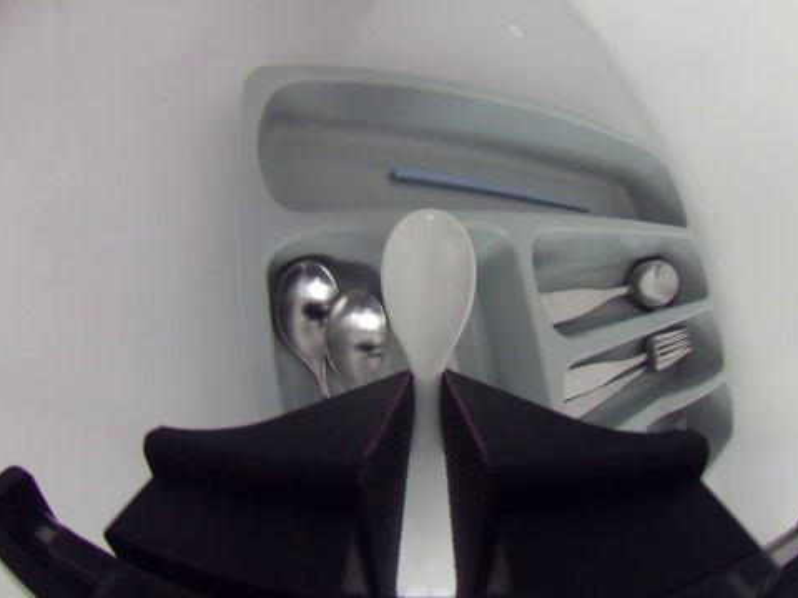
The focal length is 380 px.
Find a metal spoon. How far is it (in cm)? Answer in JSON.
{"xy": [356, 329], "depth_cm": 14.8}
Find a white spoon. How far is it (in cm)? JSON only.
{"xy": [438, 299], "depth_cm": 10.8}
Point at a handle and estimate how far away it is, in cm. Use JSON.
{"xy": [567, 304], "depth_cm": 23.4}
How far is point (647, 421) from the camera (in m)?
0.220
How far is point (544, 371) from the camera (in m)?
0.154
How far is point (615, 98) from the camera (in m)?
0.442
